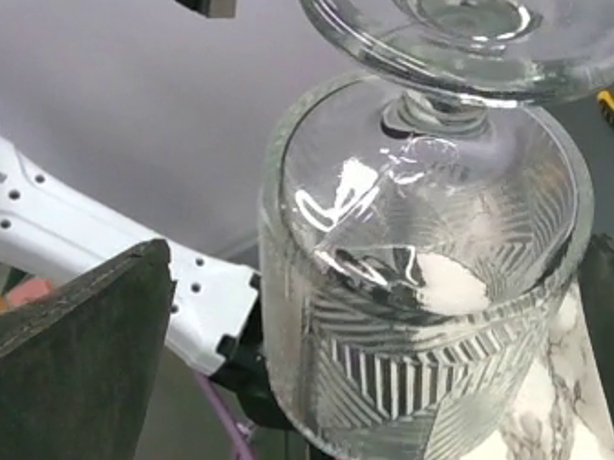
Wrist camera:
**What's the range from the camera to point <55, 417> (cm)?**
10.9 cm.

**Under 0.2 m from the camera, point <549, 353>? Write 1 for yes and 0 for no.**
0

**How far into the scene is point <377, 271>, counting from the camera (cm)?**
Estimated at 12.3 cm.

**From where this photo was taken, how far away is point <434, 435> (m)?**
0.153 m, roughly.

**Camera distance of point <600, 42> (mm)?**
Somewhere near 95 mm.

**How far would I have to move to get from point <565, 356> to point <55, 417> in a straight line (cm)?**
Looks like 44.0 cm.

